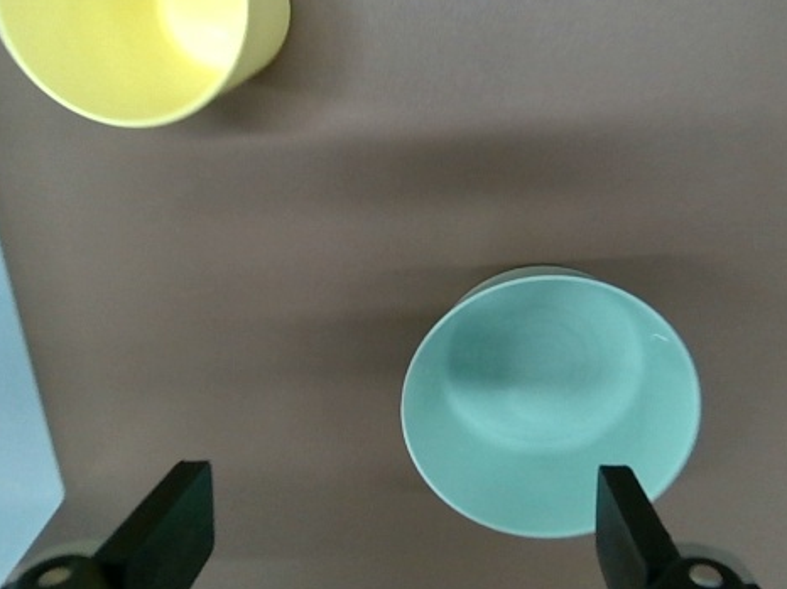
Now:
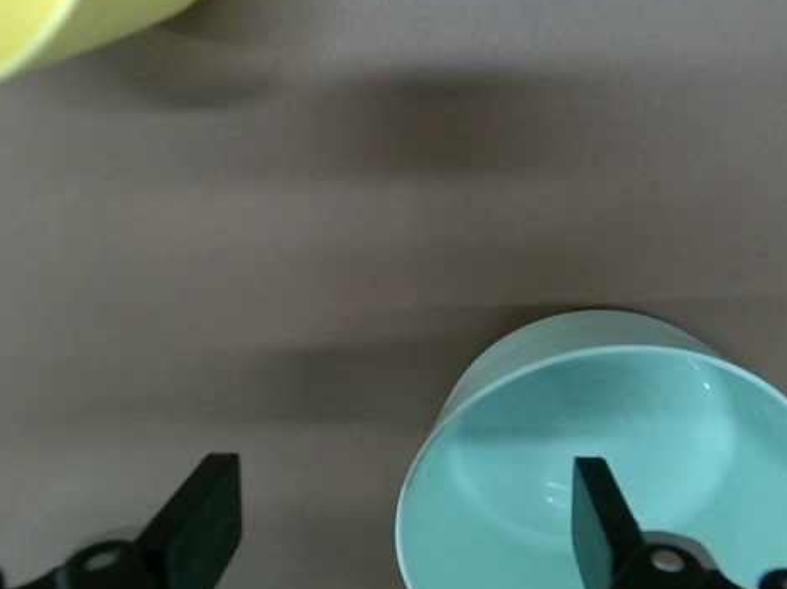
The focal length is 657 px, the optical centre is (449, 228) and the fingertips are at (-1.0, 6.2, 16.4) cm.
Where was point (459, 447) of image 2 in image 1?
[445, 368]
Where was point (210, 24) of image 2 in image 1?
[276, 75]
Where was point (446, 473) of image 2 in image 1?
[436, 386]
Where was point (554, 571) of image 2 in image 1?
[519, 464]
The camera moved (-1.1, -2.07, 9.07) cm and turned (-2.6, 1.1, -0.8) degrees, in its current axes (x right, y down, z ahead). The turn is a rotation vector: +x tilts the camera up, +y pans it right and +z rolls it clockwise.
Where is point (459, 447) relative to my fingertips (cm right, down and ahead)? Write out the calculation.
Match in image 1: (445, 368)
Lens distortion: small
Without the rotation = (445, 368) rotated by (2.6, -1.1, 0.8) degrees = (431, 337)
Disparity in y = 337 - 447 = -110 px
Pixels from centre = 337 - 228 = 109 px
Depth = (focal length * move down - pixels from centre * move ahead) / disparity = (657 * (-2.07) - 109 * 9.07) / (-110) = (-1359.99 - 988.63) / (-110) = -2348.62 / (-110) = 21.4 cm
Right of the camera = (x - centre x) * depth / focal length = (459 - 449) * 21.4 / 657 = 0.3 cm
Down from the camera = (y - centre y) * depth / focal length = (447 - 228) * 21.4 / 657 = 7.1 cm
From the fingertips = (right, down, depth) - fingertips = (0.3, 7.1, 21.4) - (-1.0, 6.2, 16.4) = (1.3, 0.9, 5.0) cm
If I closed now, would that point be between the fingertips? no
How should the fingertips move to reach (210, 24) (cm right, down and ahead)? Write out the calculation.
Match in image 1: (276, 75)
Lens distortion: small
Without the rotation = (276, 75) rotated by (2.6, -1.1, 0.8) degrees = (263, 40)
Disparity in x = 263 - 210 = 53 px
Pixels from centre = 263 - 449 = -186 px
Depth = (focal length * move right - pixels from centre * move ahead) / disparity = (657 * (-1.1) - (-186) * 9.07) / 53 = (-722.7 - (-1687.02)) / 53 = 964.32 / 53 = 18.2 cm
Right of the camera = (x - centre x) * depth / focal length = (210 - 449) * 18.2 / 657 = -6.6 cm
Down from the camera = (y - centre y) * depth / focal length = (24 - 228) * 18.2 / 657 = -5.7 cm
From the fingertips = (right, down, depth) - fingertips = (-6.6, -5.7, 18.2) - (-1.0, 6.2, 16.4) = (-5.6, -11.9, 1.8) cm
If I closed now, would that point be between the fingertips? no
